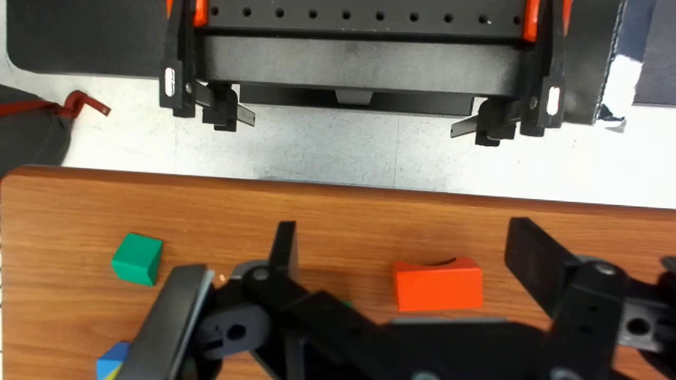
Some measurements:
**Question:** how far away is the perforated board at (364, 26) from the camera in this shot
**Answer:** 30.4 cm

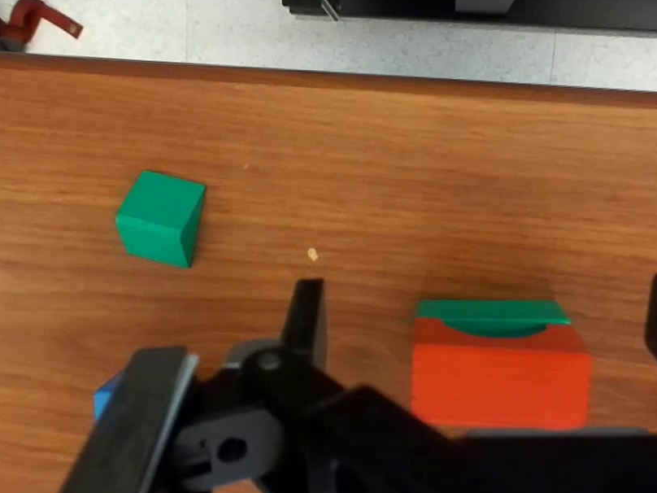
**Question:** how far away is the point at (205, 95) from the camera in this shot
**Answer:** 26.9 cm

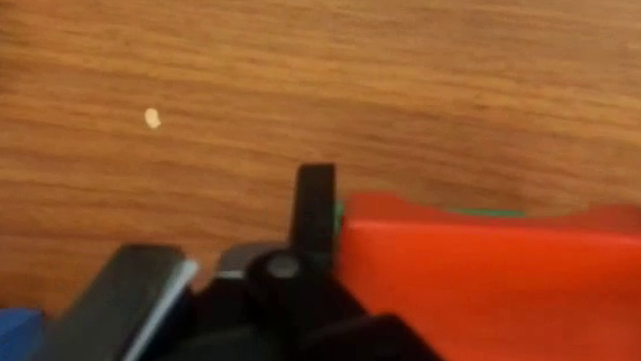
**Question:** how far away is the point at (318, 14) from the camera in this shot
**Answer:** 23.8 cm

